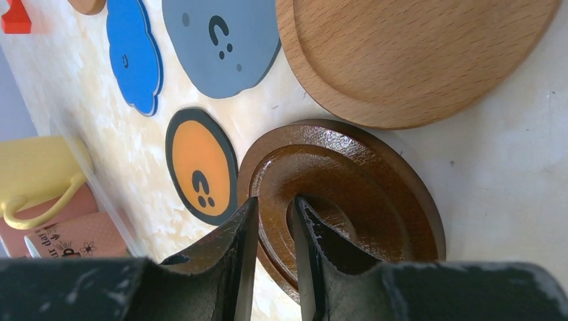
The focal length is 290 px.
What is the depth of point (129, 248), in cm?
32.0
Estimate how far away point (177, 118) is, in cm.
20.2
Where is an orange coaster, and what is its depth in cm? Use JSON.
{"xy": [201, 164], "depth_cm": 20.3}
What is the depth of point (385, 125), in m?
0.11
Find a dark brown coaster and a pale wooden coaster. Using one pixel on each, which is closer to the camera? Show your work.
Dark brown coaster: at (362, 194), depth ≈ 12.0 cm
Pale wooden coaster: at (409, 54), depth ≈ 9.4 cm
Depths: 9.4 < 12.0
Closer: pale wooden coaster
